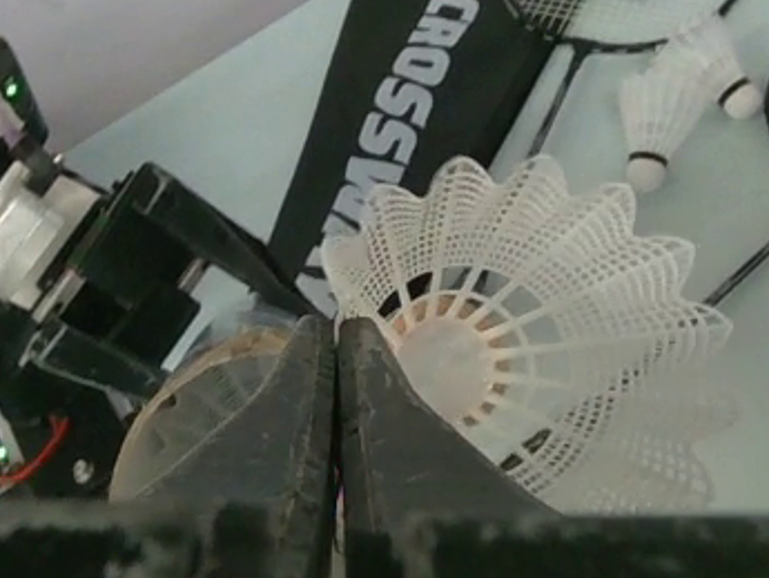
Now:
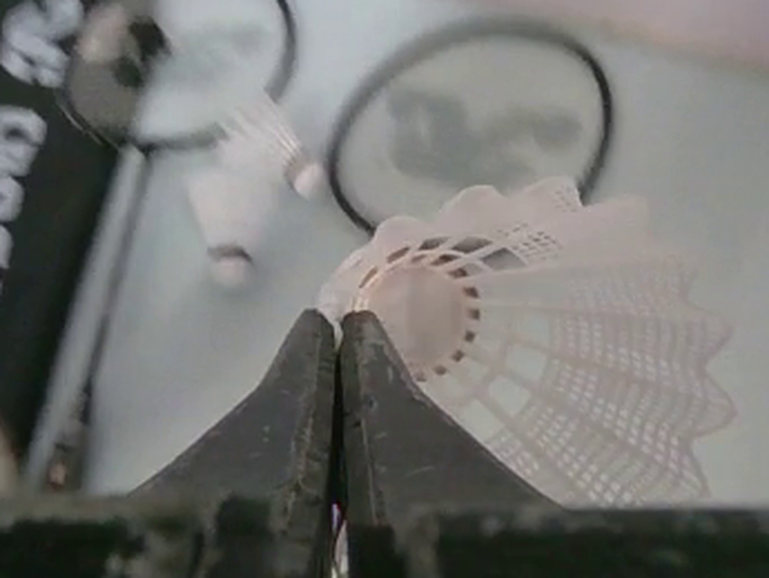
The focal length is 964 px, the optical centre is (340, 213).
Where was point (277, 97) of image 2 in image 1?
[721, 18]
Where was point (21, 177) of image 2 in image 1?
[450, 49]
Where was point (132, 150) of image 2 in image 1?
[565, 46]
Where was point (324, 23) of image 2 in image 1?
out of view
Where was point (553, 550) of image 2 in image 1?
on the gripper
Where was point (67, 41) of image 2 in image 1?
out of view
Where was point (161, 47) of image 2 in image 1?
out of view
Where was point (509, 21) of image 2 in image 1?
out of view
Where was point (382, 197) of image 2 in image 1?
out of view
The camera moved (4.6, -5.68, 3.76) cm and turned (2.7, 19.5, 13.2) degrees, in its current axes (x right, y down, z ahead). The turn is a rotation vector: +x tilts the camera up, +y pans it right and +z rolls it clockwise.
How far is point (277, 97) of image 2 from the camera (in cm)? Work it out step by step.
Same point in image 1: (721, 18)
Lens distortion: small
Corrected for the turn = (721, 18) rotated by (-2.7, -19.5, -13.2) degrees = (331, 36)
Parallax in y = 36 - 97 = -61 px
Pixels from centre = 36 - 213 = -177 px
Depth = (focal length × move down - pixels from centre × move ahead) / parallax = (964 × (-5.68) - (-177) × 3.76) / (-61) = (-5475.52 - (-665.52)) / (-61) = -4810 / (-61) = 78.9 cm
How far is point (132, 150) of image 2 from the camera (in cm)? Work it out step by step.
Same point in image 1: (565, 46)
Lens distortion: small
Corrected for the turn = (565, 46) rotated by (-2.7, -19.5, -13.2) degrees = (197, 86)
Parallax in x = 197 - 132 = 65 px
Pixels from centre = 197 - 340 = -143 px
Depth = (focal length × move right - pixels from centre × move ahead) / parallax = (964 × 4.6 - (-143) × 3.76) / 65 = (4434.4 - (-537.68)) / 65 = 4972.08 / 65 = 76.5 cm
